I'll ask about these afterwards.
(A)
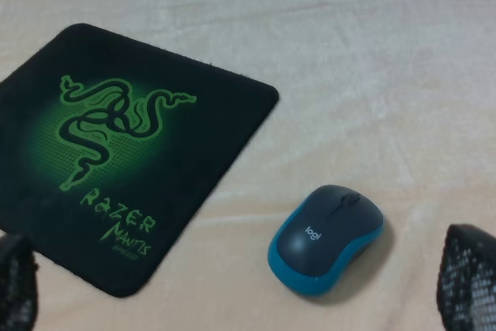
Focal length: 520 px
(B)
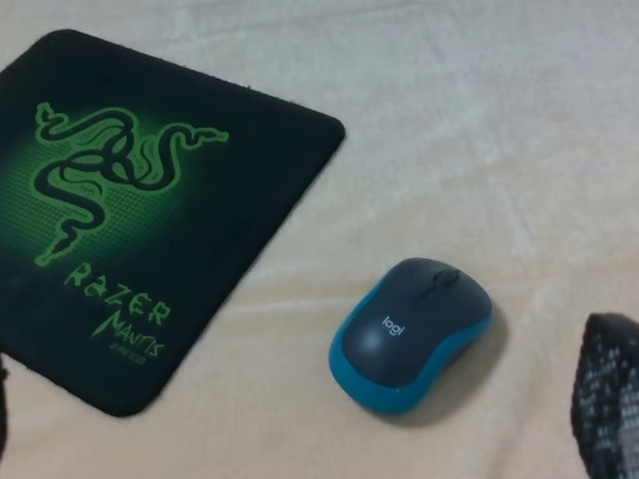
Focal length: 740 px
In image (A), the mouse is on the right.
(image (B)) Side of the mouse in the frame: right.
